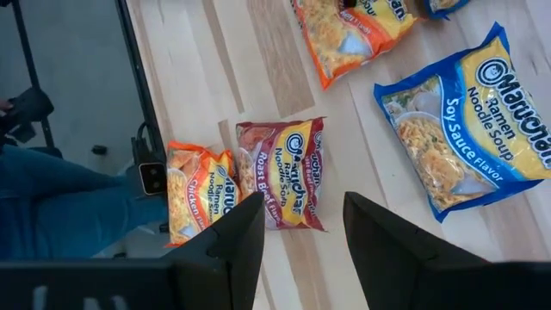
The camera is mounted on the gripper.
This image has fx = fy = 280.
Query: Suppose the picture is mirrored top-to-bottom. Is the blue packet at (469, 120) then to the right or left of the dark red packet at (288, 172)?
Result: Right.
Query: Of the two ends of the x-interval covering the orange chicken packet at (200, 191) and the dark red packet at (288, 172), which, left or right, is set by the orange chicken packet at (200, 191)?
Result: Left.
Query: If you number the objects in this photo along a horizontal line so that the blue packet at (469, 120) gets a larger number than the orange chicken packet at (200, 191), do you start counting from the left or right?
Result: Left.
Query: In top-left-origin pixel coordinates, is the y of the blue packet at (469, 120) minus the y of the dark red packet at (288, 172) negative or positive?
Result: Negative.
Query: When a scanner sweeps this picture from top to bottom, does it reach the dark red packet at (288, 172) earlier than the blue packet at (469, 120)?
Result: No.
